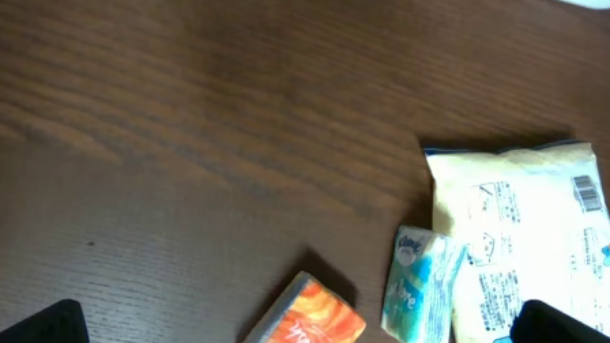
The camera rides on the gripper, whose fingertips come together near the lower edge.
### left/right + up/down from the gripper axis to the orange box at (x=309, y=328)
right: 0.9 cm, down: 13.7 cm

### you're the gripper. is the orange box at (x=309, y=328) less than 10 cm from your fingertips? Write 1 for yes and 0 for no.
0

